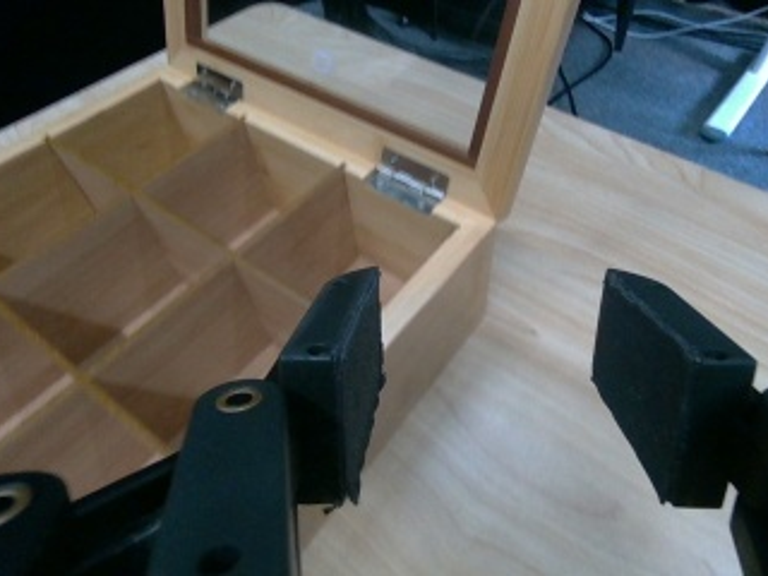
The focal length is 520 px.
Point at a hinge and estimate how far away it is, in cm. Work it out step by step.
Pixel: (402, 178)
Opposite edges: (401, 199), (416, 164)
Apparent span = sqrt((416 - 401)**2 + (199 - 164)**2) = 38 px
True span ~ 1.8 cm
Distance from the camera = focal length * true span / apparent span = 520 * 1.8 / 38 = 24.6 cm
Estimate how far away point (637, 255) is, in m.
0.31
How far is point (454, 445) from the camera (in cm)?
24.1
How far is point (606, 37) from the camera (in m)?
1.65
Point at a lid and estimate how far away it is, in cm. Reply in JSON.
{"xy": [320, 61], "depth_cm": 30.2}
